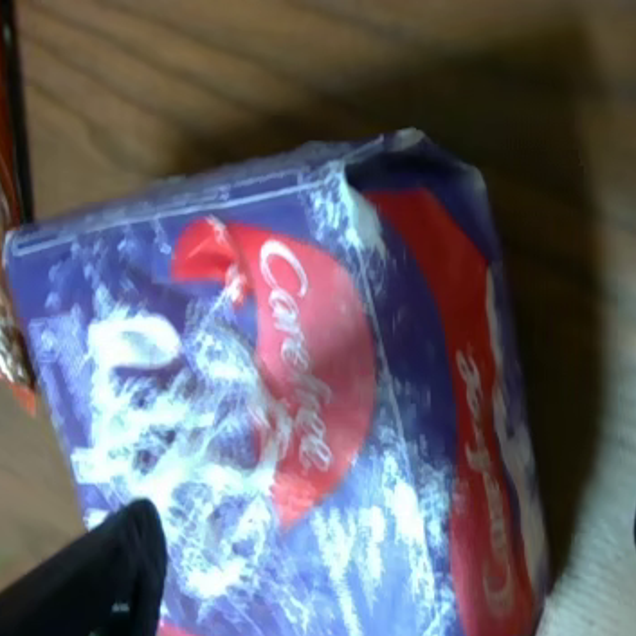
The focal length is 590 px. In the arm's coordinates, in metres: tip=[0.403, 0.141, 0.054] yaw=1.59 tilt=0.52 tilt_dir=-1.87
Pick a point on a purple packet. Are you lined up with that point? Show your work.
Purple packet: at (265, 314)
Spot straight below the gripper: (398, 516)
Error right in the image ~ -0.025 m
Error up in the image ~ 0.032 m
Image right, in the arm's axes = (cos(yaw), sin(yaw)) = (cos(1.59), sin(1.59)) = (-0.019, 1.000)
Image up, in the arm's axes = (-sin(yaw), cos(yaw)) = (-1.000, -0.019)
Move = error right * image right + error up * image up = -0.025 * (-0.019, 1.000) + 0.032 * (-1.000, -0.019) = (-0.032, -0.026) m
Goal = tip + move = (0.403, 0.141) + (-0.032, -0.026) = (0.371, 0.115) m
Length of the move = sqrt((-0.032)**2 + (-0.026)**2) = 0.041 m
Lined up (within 0.02 m)? 0.041 >= 0.02, so no
